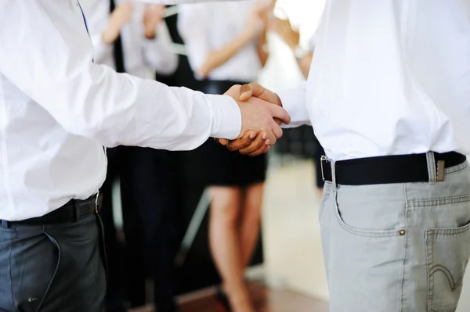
is the camera less than 2 metres away from the belt loop at (432,167)
True or false?
Answer:
True.
Where along the depth axis is the shirt cuff at (225,117), counting from the camera? Use a full sentence.
Answer:
The distance from the camera to the shirt cuff at (225,117) is 1.66 metres.
Which one is farther, camera-wise: the spot at (438,2) or the spot at (98,161)? Use a full sentence.
Answer:
Of the spot at (438,2) and the spot at (98,161), the more distant from the viewpoint is the spot at (98,161).
Depth of the black leather belt at (388,169) from the viewer? Use a full sentence.
Answer:
The range from the camera to the black leather belt at (388,169) is 1.51 metres.
Depth estimate for the spot at (69,262), please. Use a full sentence.
Answer:
Relative to the camera, the spot at (69,262) sits at a depth of 1.69 metres.
How far away from the viewer does the spot at (11,227) sit? Use a full sentence.
Answer:
The distance from the camera to the spot at (11,227) is 1.64 metres.
